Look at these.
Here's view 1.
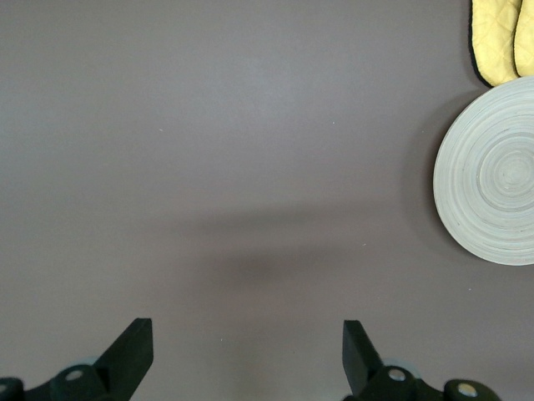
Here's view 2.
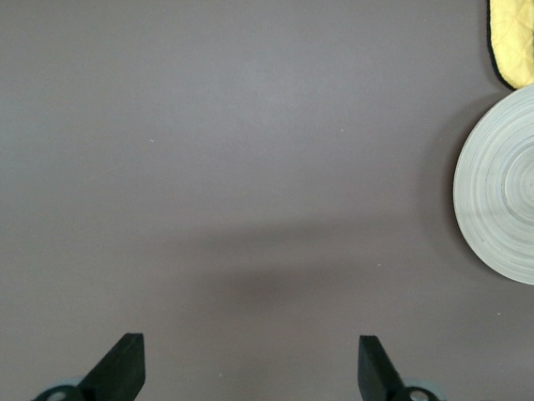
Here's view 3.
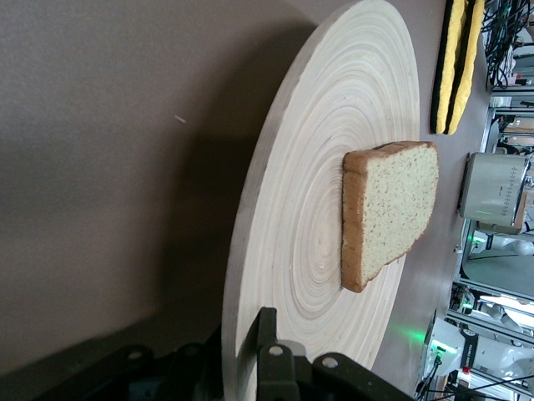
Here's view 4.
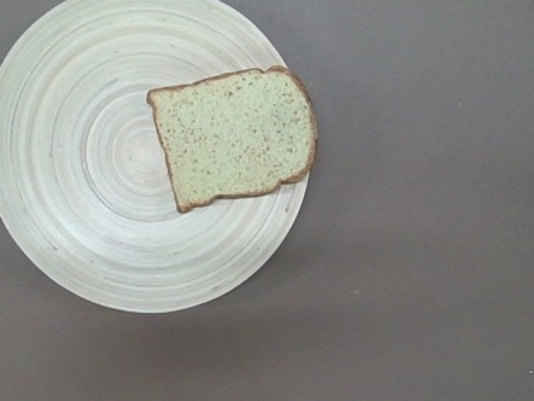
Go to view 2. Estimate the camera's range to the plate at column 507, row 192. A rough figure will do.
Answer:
0.52 m
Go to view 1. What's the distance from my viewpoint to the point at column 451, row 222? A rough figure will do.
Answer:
0.52 m
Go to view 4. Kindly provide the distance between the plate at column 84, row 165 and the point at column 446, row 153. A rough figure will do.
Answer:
0.35 m
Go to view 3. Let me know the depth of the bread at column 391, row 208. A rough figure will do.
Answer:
0.27 m
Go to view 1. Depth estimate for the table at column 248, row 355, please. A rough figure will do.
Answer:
0.60 m
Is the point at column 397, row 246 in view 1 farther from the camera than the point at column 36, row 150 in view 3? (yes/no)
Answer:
Yes
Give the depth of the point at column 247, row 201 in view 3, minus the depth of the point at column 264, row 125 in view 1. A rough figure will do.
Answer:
-0.41 m
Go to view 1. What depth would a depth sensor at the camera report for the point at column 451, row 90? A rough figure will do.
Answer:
0.51 m
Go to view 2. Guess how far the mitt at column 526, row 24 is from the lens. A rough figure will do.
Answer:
0.49 m
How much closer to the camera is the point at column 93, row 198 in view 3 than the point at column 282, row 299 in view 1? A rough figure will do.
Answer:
0.47 m
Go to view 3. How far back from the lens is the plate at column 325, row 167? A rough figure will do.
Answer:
0.21 m
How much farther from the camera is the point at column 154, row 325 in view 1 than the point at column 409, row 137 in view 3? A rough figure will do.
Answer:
0.28 m
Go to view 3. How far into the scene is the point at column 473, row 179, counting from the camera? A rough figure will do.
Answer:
1.12 m
